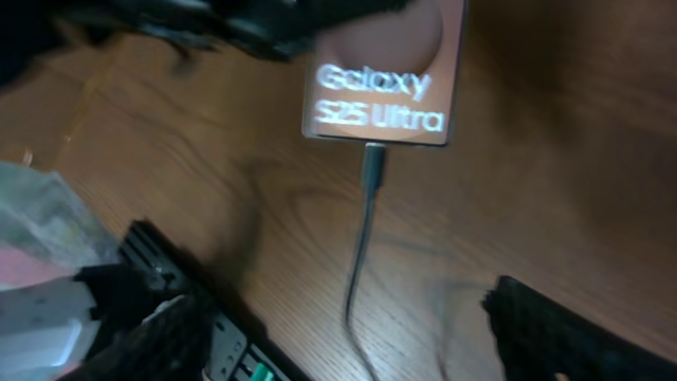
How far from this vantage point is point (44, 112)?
2.278 ft

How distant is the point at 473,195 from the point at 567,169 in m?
0.087

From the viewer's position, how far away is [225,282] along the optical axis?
1.535 feet

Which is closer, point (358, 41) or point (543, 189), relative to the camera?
point (358, 41)

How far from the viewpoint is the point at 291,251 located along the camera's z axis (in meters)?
0.433

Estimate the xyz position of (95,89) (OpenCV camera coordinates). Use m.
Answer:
(-0.517, -0.215, 0.735)

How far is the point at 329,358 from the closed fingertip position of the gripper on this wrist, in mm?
325

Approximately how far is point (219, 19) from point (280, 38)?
3.1 cm

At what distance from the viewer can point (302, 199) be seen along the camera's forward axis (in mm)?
443

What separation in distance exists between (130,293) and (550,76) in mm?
479

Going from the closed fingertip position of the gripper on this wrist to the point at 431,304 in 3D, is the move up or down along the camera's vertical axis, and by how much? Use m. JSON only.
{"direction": "down", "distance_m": 0.082}

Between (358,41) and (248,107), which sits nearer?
(358,41)

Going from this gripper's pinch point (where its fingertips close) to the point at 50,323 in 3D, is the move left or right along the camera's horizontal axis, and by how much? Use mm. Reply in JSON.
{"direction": "left", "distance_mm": 233}

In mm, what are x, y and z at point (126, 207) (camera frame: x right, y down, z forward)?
(-366, 33, 599)

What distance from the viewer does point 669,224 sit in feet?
0.925

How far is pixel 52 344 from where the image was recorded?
0.901 feet

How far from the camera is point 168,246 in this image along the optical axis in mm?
531

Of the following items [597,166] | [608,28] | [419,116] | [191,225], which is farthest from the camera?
[191,225]

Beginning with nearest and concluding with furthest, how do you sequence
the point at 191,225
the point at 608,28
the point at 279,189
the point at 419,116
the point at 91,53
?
the point at 419,116, the point at 608,28, the point at 279,189, the point at 191,225, the point at 91,53

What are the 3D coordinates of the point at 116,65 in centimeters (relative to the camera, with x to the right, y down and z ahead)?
(-46.2, -26.2, 72.1)

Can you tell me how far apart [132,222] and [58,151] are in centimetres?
36.1

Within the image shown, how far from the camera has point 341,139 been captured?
0.632ft

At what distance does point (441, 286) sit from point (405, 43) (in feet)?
0.828

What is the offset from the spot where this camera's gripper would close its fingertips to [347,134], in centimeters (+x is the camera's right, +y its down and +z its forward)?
(0.7, -6.4, 9.4)

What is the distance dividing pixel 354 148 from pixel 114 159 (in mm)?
494

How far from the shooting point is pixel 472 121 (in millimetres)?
371
